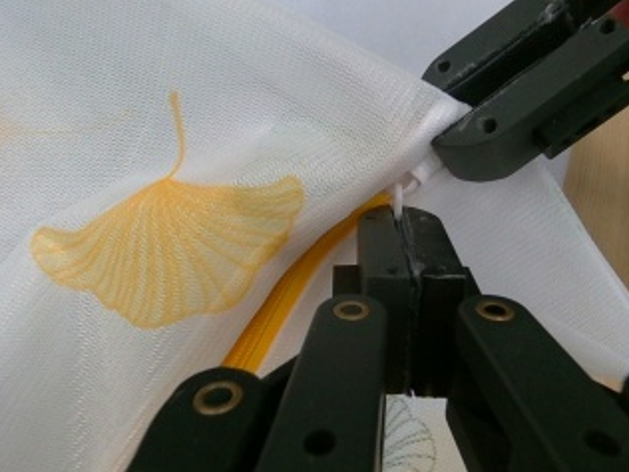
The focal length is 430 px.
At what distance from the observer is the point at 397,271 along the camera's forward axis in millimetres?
80

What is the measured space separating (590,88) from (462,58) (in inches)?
1.67

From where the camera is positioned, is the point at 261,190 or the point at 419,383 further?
the point at 261,190

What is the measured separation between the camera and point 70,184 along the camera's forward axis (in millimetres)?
108

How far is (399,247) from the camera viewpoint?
9.0 cm

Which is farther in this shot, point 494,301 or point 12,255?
point 12,255

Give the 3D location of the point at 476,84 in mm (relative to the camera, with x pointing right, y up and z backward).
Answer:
(54, 50, -139)

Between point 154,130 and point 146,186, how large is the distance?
2.0 cm

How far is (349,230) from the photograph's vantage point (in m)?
0.121

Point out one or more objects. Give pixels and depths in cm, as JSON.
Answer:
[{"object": "orange zipper", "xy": [277, 297], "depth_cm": 11.3}]

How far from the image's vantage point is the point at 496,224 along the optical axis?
14.6 centimetres

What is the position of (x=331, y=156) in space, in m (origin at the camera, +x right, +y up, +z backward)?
(0.005, 0.022, -0.118)

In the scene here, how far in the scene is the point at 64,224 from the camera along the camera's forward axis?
4.02 inches

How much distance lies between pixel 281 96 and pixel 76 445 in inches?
3.93

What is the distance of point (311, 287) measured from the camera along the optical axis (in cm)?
11.6

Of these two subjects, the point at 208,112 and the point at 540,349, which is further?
the point at 208,112

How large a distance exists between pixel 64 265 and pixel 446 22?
199mm

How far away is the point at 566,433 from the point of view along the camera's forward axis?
0.045 metres
